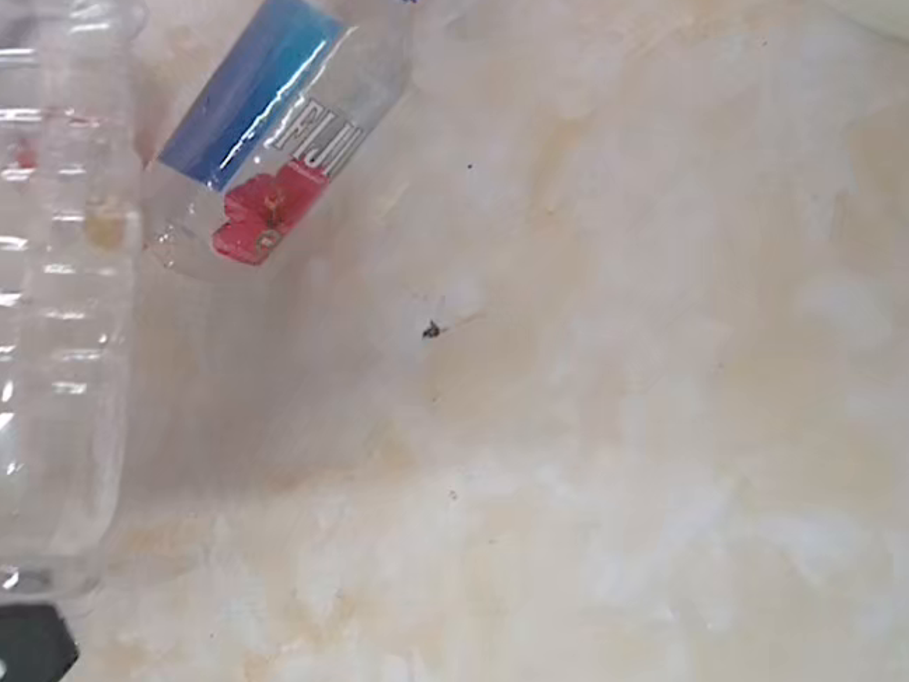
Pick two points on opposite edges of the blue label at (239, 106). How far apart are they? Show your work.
Real size ~ 8.3 cm
Edges: (189, 177), (311, 6)
Size in pixels = sqrt((311 - 189)**2 + (177 - 6)**2) = 210 px
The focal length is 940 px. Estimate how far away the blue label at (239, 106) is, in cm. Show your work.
Depth = focal length * real size / size in pixels = 940 * 8.3 / 210 = 37.2 cm
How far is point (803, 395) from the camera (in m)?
0.253
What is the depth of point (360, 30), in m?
0.411
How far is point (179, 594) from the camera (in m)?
0.431
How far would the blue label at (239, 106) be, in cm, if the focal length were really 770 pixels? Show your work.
Depth = focal length * real size / size in pixels = 770 * 8.3 / 210 = 30.4 cm
